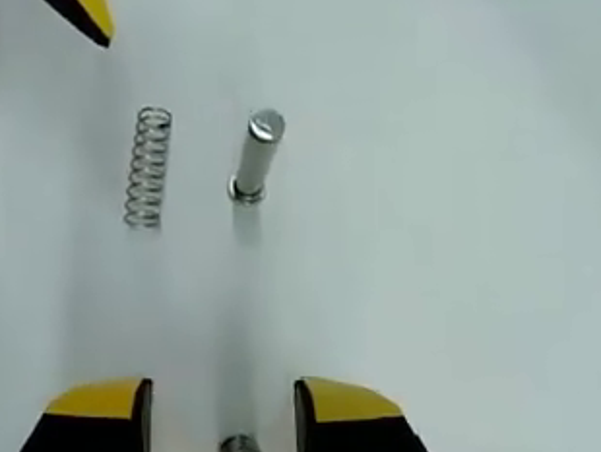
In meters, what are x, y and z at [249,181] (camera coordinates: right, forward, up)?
(-0.021, 0.167, 0.018)

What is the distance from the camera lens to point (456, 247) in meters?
0.209

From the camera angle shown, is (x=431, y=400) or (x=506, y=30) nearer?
(x=431, y=400)

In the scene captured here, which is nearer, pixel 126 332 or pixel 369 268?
pixel 126 332

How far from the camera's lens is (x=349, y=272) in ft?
0.615

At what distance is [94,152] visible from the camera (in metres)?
0.173

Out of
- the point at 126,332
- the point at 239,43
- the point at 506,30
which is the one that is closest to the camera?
the point at 126,332

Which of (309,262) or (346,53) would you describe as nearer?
(309,262)

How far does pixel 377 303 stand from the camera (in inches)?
7.32

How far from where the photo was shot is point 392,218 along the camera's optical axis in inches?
8.01

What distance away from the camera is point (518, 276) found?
0.710 ft

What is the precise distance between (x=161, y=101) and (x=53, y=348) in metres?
0.129

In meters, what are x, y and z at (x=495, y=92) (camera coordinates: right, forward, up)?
(0.146, 0.264, 0.093)

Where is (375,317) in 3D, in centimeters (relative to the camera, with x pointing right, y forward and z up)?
(3.5, 18.4, -4.1)

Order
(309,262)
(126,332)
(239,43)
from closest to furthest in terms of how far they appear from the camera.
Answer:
(126,332), (309,262), (239,43)

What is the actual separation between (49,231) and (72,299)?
3.3 cm

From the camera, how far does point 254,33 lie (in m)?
0.222

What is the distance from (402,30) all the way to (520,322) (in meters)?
0.200

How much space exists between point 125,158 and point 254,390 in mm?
120

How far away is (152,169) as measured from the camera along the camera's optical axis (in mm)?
178

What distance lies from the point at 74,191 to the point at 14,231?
0.113ft

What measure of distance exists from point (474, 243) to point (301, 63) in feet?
0.455

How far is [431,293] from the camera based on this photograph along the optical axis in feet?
0.642
